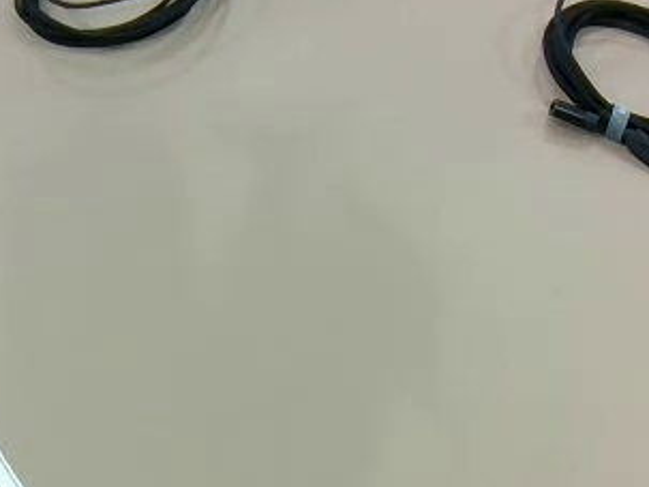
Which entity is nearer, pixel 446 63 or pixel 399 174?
pixel 399 174

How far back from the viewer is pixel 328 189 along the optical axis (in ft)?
1.518

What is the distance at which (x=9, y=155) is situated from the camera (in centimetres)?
48.3

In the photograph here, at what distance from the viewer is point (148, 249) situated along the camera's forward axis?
0.445 metres

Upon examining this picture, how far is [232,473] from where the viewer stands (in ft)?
1.250

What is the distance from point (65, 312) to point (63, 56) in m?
0.204

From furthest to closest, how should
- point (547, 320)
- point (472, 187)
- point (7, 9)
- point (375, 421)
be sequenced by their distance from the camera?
1. point (7, 9)
2. point (472, 187)
3. point (547, 320)
4. point (375, 421)

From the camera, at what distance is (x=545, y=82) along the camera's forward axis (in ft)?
1.654

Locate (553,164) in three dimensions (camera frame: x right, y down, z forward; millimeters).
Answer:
(143, -52, 472)

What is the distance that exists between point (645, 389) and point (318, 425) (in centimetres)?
18.3

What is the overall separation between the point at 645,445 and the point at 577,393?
0.048 metres

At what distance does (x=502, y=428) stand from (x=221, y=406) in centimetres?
14.8

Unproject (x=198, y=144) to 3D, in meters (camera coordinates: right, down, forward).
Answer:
(-0.078, -0.063, 0.481)

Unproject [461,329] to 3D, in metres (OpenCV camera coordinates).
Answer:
(0.075, 0.046, 0.418)

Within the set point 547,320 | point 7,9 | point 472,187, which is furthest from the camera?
point 7,9

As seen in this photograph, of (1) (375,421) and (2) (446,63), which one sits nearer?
(1) (375,421)

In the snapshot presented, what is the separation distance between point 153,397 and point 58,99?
22.8 centimetres

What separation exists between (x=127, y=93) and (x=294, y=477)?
10.97 inches

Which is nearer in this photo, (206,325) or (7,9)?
(206,325)

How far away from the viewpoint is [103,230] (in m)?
0.452

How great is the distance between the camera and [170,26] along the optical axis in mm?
535

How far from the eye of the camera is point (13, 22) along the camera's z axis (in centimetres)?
54.6

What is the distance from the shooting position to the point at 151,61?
51.9 cm
